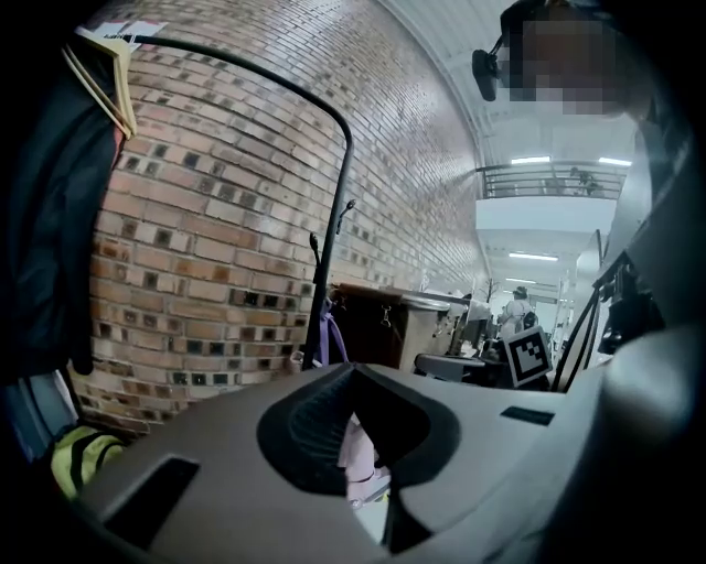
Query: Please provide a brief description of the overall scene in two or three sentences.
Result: The photograph shows a wide, fisheye view of a spacious indoor area with a brick wall on the left and a white ceiling overhead. A dark garment hangs from a black rail beside the wall, and a person whose face is pixelated appears at the upper right. Further back, another person stands beneath an upper level with a railing.
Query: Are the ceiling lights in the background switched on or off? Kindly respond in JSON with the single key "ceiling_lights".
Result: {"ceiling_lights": "on"}
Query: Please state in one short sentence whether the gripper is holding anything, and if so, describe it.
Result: The gripper does not appear to be firmly holding anything, although something pale pink is visible through the opening between its jaws.
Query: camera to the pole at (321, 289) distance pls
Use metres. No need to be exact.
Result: 0.4
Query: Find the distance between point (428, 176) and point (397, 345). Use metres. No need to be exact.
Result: 1.4
